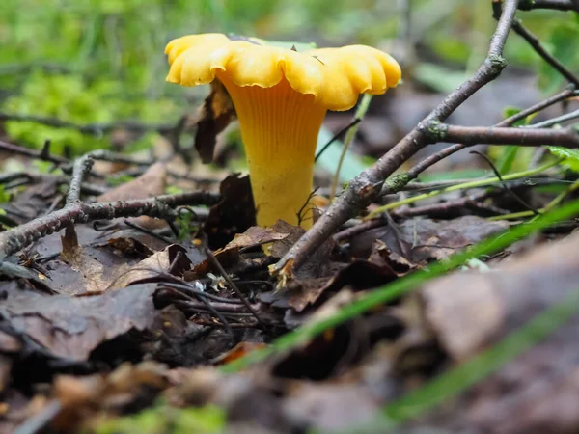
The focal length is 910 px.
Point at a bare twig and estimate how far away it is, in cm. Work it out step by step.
Pixel: (232, 284)
Edge pixels: (206, 247), (261, 323)
Size in the image = sqrt((261 - 206)^2 + (323 - 247)^2) = 94 px
True size ≈ 1.7 cm
Depth = focal length * true size / size in the image = 910 * 1.7 / 94 = 16.5 cm
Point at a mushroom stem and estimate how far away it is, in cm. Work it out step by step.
Pixel: (279, 148)
Edge pixels: (269, 88), (290, 223)
Size in the image = sqrt((290 - 269)^2 + (223 - 88)^2) = 137 px
True size ≈ 3.0 cm
Depth = focal length * true size / size in the image = 910 * 3.0 / 137 = 19.9 cm
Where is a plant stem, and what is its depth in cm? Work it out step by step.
Pixel: (463, 187)
Edge pixels: (365, 218), (562, 160)
Size in the image = sqrt((562 - 365)^2 + (218 - 160)^2) = 205 px
True size ≈ 4.6 cm
Depth = focal length * true size / size in the image = 910 * 4.6 / 205 = 20.4 cm
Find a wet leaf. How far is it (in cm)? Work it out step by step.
Pixel: (212, 121)
Edge pixels: (202, 160), (222, 85)
Size in the image = sqrt((222 - 202)^2 + (160 - 85)^2) = 78 px
True size ≈ 2.0 cm
Depth = focal length * true size / size in the image = 910 * 2.0 / 78 = 23.3 cm
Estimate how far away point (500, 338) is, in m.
0.13
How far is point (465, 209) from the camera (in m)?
0.22
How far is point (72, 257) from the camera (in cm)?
18.5
